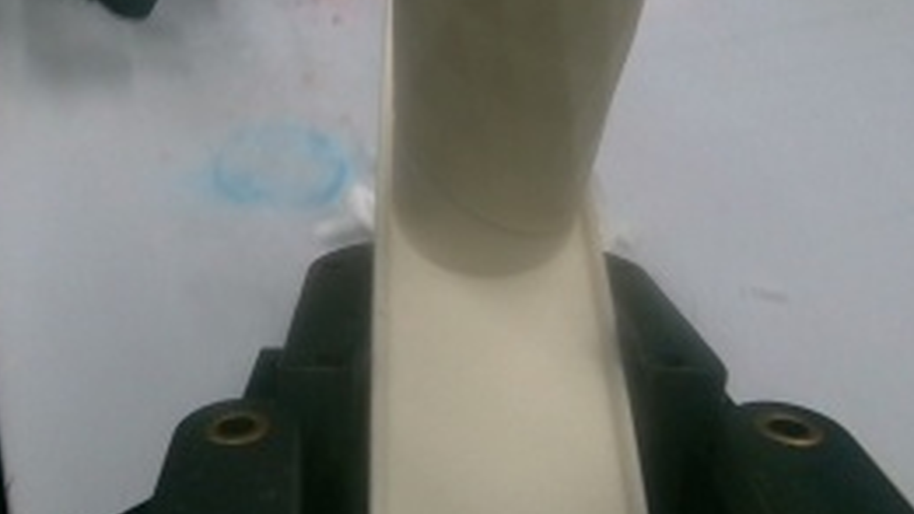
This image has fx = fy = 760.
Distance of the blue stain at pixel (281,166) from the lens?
11.2 inches.
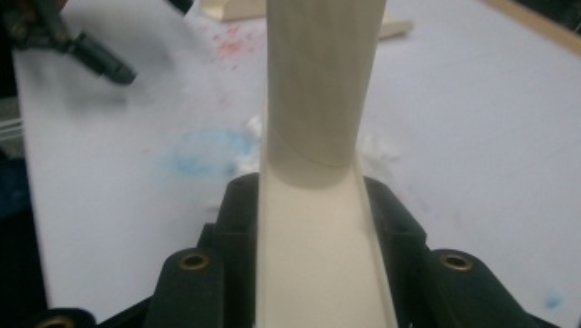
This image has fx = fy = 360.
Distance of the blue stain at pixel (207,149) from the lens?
9.3 inches.
